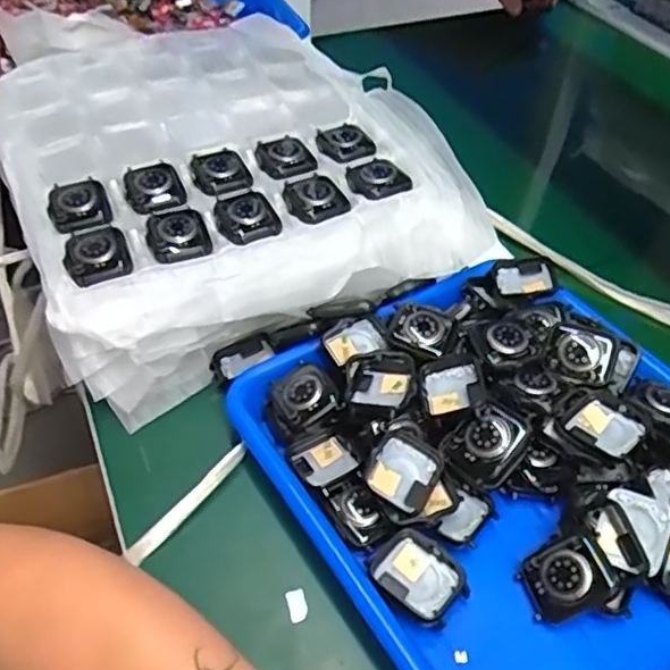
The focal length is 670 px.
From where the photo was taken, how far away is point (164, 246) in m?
0.42

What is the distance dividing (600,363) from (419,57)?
650 millimetres

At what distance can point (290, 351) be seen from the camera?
429 millimetres

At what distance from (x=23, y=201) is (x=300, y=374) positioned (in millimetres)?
228

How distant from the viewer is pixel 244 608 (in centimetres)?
34.3

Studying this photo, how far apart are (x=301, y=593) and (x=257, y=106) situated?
374mm

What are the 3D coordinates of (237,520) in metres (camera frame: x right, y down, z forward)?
(-0.056, 0.107, 0.383)

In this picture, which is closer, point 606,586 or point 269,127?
point 606,586

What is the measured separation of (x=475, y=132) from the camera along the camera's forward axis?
1.03 m

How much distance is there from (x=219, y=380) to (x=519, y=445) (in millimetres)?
196

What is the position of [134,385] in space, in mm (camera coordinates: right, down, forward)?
(-125, 32, 417)

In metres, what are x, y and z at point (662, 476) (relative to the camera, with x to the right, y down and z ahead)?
(0.184, 0.079, 0.373)

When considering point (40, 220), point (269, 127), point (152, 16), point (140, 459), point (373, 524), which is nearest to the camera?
point (373, 524)

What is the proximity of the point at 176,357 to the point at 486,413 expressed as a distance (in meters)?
0.19

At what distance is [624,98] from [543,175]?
0.17 metres

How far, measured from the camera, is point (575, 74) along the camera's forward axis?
3.092 feet

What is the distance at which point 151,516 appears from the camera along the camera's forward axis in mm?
371

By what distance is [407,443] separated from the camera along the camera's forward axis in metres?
0.38

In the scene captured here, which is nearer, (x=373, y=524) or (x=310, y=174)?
(x=373, y=524)

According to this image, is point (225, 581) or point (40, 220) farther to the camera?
point (40, 220)

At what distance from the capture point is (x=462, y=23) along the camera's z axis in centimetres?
89.6

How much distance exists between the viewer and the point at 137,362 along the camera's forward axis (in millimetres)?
417

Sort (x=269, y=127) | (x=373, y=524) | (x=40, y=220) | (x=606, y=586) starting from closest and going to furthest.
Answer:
(x=606, y=586) → (x=373, y=524) → (x=40, y=220) → (x=269, y=127)
